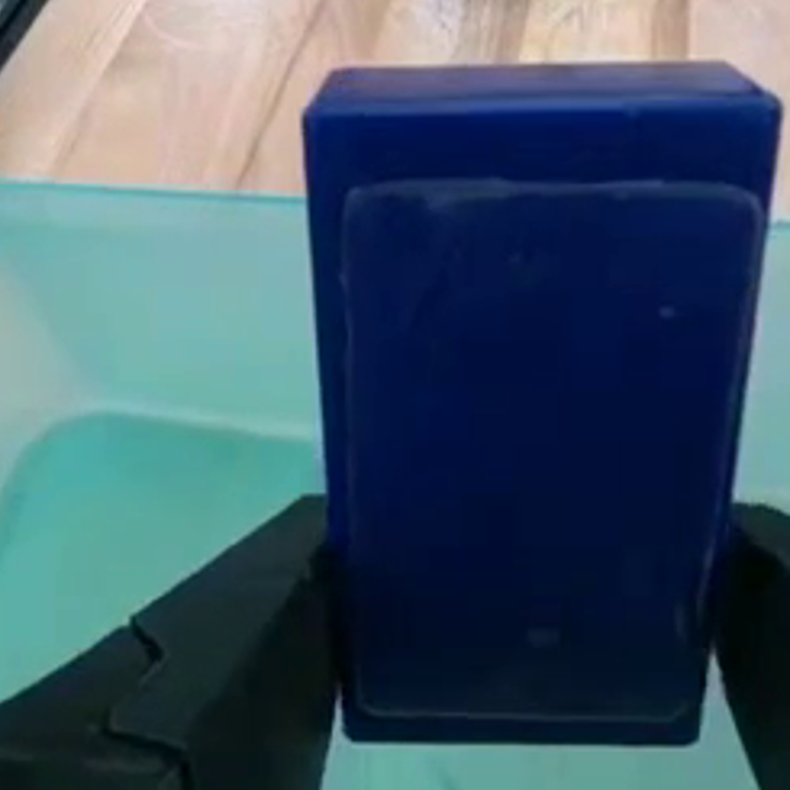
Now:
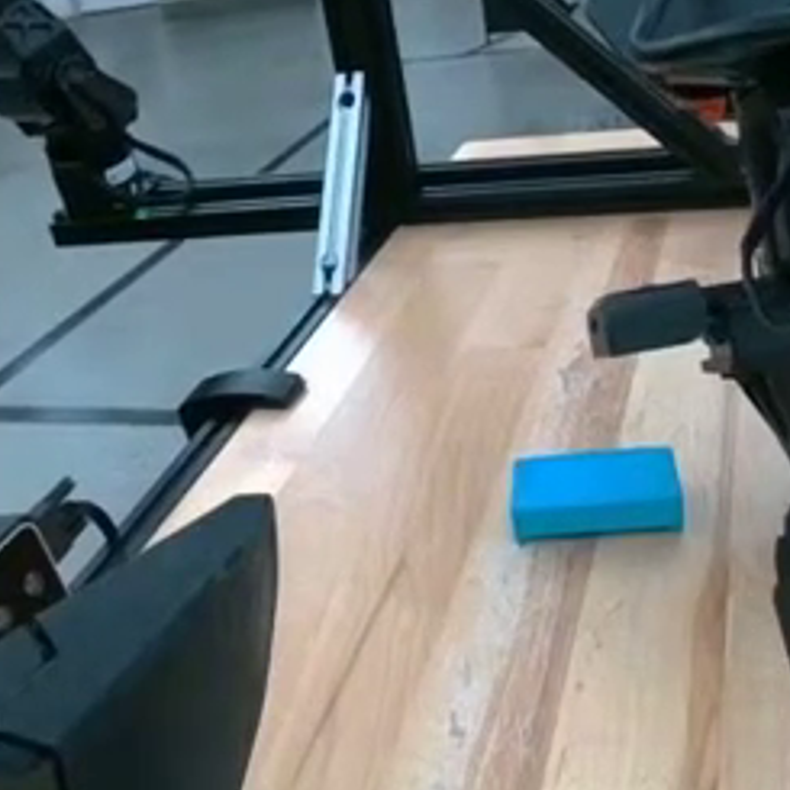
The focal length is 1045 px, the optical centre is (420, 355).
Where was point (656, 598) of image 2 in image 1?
[609, 4]
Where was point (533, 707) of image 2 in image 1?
hidden
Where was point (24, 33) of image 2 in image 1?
out of view
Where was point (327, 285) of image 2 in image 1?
out of view
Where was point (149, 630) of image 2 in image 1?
on the gripper
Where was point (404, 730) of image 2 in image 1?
hidden
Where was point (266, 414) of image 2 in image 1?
out of view
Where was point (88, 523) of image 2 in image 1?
out of view
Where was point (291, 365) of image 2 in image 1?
out of view
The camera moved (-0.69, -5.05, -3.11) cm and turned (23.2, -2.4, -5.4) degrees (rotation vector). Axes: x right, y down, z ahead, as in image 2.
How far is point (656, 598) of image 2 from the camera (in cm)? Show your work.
Match in image 1: (609, 4)
Lens distortion: small
Without the rotation = (609, 4) rotated by (-23.2, 2.4, 5.4) degrees = (657, 459)
Shift in y = 459 - 598 = -139 px
Pixels from centre = 459 - 355 = 104 px
Depth = (focal length * move down - pixels from centre * move ahead) / shift = (1045 * (-5.05) - 104 * (-3.11)) / (-139) = (-5277.25 - (-323.44)) / (-139) = -4953.81 / (-139) = 35.6 cm
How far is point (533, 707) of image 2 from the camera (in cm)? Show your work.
Match in image 1: hidden, so can't triangulate
Depth by eye: about 31.7 cm
